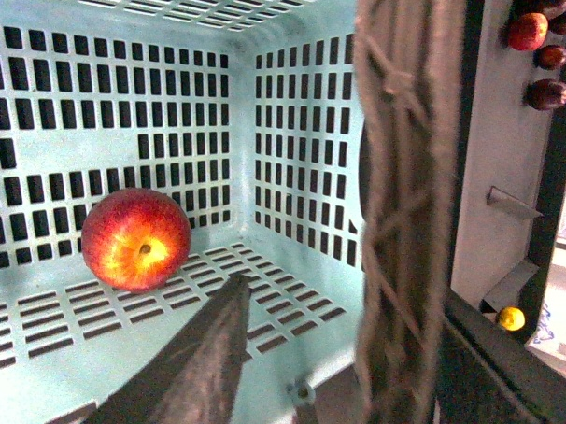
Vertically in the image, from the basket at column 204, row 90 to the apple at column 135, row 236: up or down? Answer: down
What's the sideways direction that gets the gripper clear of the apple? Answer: right
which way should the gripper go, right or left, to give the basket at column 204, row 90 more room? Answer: right
